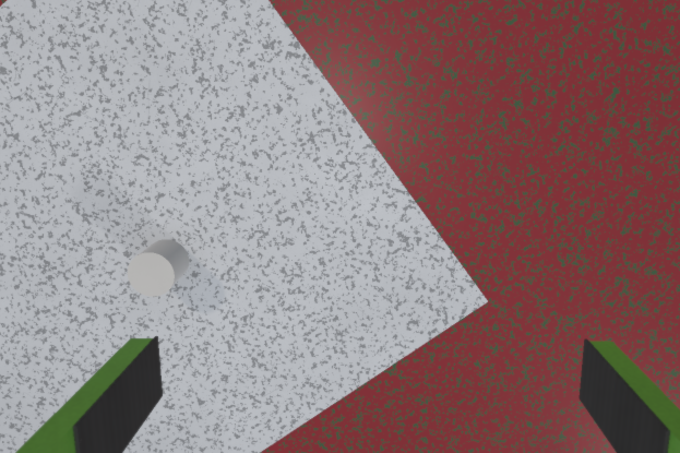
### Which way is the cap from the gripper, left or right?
left

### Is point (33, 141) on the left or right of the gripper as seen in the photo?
left

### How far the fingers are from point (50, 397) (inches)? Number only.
11.5

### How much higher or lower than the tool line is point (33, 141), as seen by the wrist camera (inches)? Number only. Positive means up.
1.6

